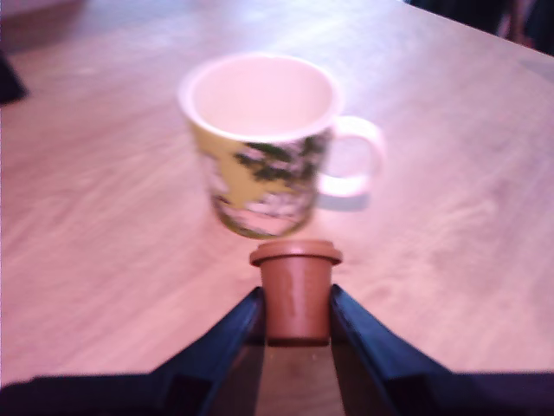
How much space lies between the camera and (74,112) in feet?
1.05

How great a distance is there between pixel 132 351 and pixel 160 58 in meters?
0.30

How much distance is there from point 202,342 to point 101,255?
157 mm

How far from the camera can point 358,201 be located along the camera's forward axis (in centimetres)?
26.5

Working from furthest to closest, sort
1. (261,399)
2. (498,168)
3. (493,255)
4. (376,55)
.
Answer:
1. (376,55)
2. (498,168)
3. (493,255)
4. (261,399)

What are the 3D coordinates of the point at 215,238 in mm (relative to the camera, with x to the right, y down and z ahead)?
(-37, 19, 240)

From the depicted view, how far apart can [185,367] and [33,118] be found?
1.008 ft

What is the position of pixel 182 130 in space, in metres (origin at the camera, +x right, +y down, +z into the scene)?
(-0.074, -0.061, 0.311)

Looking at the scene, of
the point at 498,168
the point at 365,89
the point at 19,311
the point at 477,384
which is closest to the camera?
the point at 477,384

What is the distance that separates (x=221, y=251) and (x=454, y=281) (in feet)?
0.44

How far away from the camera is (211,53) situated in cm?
40.0

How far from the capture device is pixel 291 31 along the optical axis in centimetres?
44.1

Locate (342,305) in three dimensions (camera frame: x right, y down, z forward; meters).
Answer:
(0.019, 0.028, 0.112)

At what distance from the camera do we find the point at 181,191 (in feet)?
0.87

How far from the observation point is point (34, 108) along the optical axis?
0.32 m

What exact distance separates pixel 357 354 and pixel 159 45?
40.0 cm

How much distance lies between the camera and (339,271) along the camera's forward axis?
22.7cm

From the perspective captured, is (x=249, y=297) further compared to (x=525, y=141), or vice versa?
(x=525, y=141)

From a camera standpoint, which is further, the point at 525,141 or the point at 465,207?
the point at 525,141

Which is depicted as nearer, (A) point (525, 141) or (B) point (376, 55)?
(A) point (525, 141)

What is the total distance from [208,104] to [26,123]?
0.18 meters

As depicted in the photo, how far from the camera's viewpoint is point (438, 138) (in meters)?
0.32

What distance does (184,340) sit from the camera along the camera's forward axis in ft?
0.64
